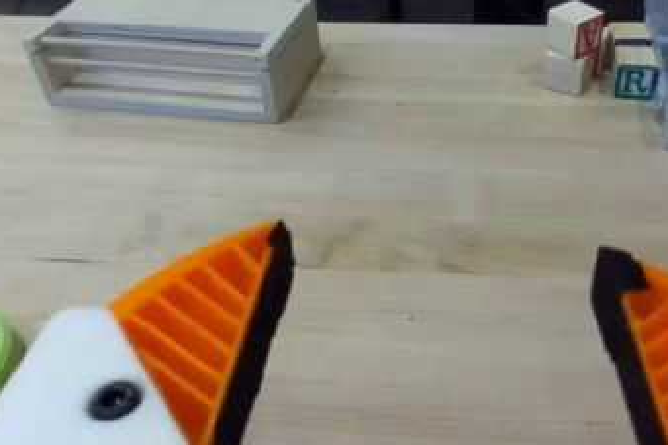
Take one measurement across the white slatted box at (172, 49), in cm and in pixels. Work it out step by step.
True size: about 20.8 cm
Opposite edges: (26, 41), (319, 59)
Size in pixels = sqrt((319 - 26)^2 + (59 - 41)^2) = 294 px
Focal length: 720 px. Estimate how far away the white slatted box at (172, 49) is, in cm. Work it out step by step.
Depth = focal length * true size / size in pixels = 720 * 20.8 / 294 = 50.9 cm
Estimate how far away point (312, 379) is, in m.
0.346
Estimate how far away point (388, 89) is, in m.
0.555
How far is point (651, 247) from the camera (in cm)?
41.5
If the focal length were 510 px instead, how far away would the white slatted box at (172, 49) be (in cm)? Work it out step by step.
Depth = focal length * true size / size in pixels = 510 * 20.8 / 294 = 36.1 cm
